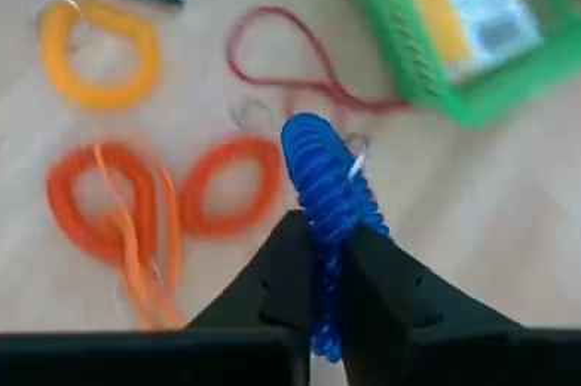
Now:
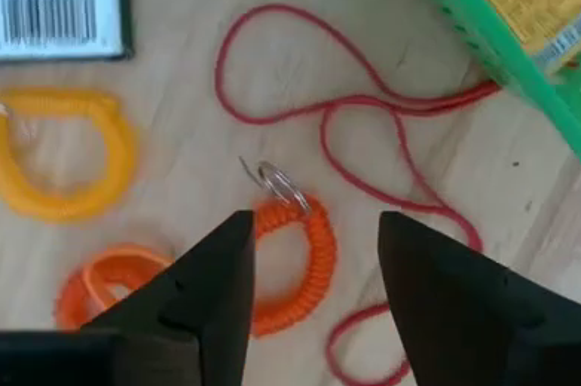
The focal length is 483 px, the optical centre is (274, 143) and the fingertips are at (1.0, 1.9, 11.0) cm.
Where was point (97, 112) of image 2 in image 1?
[142, 35]
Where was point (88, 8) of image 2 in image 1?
out of view
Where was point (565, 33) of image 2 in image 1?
[453, 69]
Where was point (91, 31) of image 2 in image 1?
out of view
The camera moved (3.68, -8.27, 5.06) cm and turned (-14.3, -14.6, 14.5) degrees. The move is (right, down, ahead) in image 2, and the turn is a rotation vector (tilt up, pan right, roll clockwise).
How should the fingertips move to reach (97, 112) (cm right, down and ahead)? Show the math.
In image 1: (142, 35)
Lens distortion: small
Without the rotation = (142, 35) rotated by (14.3, 14.6, -14.5) degrees = (223, -69)
Shift in y = -69 - 112 = -181 px
Pixels from centre = -69 - 143 = -212 px
Depth = (focal length * move down - pixels from centre * move ahead) / shift = (483 * (-8.27) - (-212) * 5.06) / (-181) = (-3994.41 - (-1072.72)) / (-181) = -2921.69 / (-181) = 16.1 cm
Right of the camera = (x - centre x) * depth / focal length = (97 - 274) * 16.1 / 483 = -5.9 cm
Down from the camera = (y - centre y) * depth / focal length = (112 - 143) * 16.1 / 483 = -1.0 cm
From the fingertips = (right, down, depth) - fingertips = (-5.9, -1.0, 16.1) - (1.0, 1.9, 11.0) = (-6.9, -2.9, 5.1) cm
Would closing now pinch that exact spot? no
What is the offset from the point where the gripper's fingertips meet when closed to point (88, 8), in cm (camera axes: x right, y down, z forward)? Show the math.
In image 1: out of view, so can't triangulate
Depth ~ 14.8 cm
Right of the camera = (x - centre x) * depth / focal length = (88 - 274) * 14.8 / 483 = -5.7 cm
Down from the camera = (y - centre y) * depth / focal length = (8 - 143) * 14.8 / 483 = -4.1 cm
From the fingertips = (right, down, depth) - fingertips = (-5.7, -4.1, 14.8) - (1.0, 1.9, 11.0) = (-6.7, -6.0, 3.8) cm
Would closing now pinch that exact spot? no
